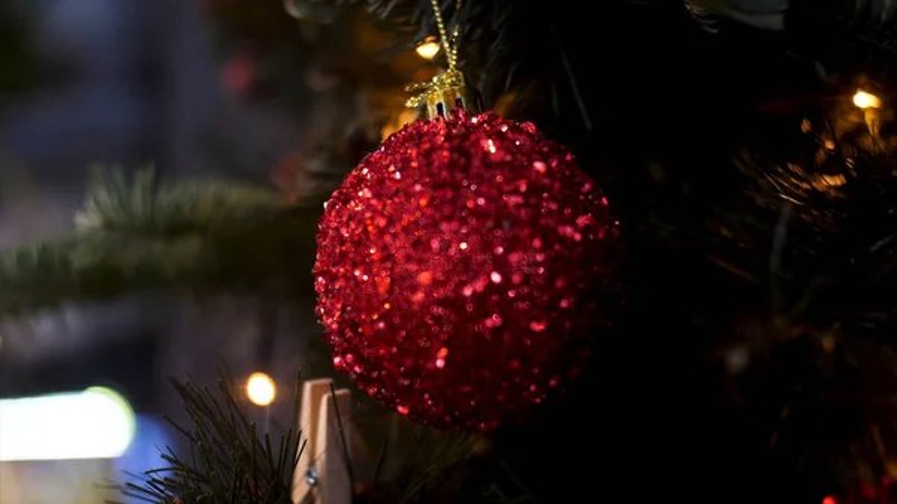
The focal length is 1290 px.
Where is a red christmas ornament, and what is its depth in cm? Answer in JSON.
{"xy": [464, 269], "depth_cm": 31.6}
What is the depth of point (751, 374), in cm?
31.2
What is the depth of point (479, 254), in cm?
31.6
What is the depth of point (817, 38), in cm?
36.2
